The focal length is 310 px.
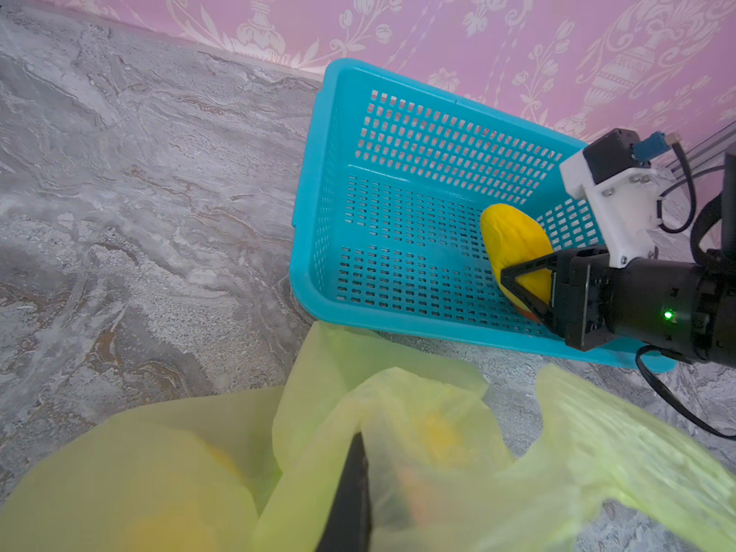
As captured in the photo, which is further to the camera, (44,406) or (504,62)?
(504,62)

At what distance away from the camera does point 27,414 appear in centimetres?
22.0

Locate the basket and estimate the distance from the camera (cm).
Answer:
[434, 138], 36.9 cm

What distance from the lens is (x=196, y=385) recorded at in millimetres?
255

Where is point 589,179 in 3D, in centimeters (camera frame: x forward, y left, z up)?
(23.7, -17.2, 7.0)

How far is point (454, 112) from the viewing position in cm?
34.5

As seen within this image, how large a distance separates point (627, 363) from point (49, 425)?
0.450 metres

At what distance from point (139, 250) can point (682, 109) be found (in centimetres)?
87.2

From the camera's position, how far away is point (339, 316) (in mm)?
207

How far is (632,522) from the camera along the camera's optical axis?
0.315 meters

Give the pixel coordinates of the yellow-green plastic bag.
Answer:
(148, 453)

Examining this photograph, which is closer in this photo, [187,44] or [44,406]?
[44,406]

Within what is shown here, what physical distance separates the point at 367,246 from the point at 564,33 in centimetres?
41.8

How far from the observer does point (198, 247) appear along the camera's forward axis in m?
0.300

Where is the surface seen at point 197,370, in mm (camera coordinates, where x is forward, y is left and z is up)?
(260, 141, -73)

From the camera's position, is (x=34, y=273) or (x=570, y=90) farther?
(x=570, y=90)

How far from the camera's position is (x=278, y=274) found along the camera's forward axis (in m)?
0.313

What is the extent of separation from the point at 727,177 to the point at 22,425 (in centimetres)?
44.7

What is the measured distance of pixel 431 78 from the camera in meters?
0.487
